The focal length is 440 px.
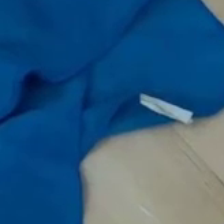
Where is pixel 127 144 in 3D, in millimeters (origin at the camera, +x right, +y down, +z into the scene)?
(11, 21, 301)

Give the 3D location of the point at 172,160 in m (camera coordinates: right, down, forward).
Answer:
(0.040, 0.032, 0.291)

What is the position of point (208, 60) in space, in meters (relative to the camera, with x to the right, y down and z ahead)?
(0.063, -0.034, 0.291)

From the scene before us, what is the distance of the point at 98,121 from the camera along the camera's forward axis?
0.978ft

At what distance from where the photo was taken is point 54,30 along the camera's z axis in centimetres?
30.8

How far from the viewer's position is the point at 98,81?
0.306 m

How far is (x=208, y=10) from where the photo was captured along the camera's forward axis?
298 mm

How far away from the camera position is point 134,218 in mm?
292

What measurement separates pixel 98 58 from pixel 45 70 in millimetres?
34

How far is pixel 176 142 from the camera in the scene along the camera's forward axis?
0.958 feet

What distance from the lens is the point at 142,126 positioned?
295 mm

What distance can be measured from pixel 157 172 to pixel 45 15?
124 mm

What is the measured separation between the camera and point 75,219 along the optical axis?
0.971ft

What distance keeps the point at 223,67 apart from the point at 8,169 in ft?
0.484

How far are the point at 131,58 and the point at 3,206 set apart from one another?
122 mm

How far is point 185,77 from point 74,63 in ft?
0.234

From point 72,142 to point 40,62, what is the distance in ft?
0.177

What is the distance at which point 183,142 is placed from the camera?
0.954ft
